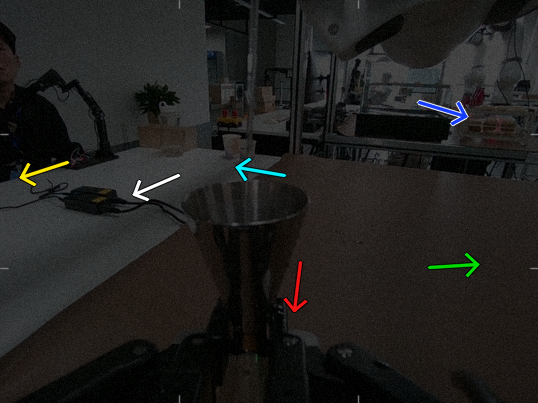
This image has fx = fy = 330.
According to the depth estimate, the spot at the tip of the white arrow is 35 inches from the camera.
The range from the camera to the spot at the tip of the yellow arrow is 40 inches.
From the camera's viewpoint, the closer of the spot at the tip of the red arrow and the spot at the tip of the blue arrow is the spot at the tip of the red arrow.
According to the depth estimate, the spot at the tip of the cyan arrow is 47 inches from the camera.
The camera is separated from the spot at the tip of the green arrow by 23 inches.
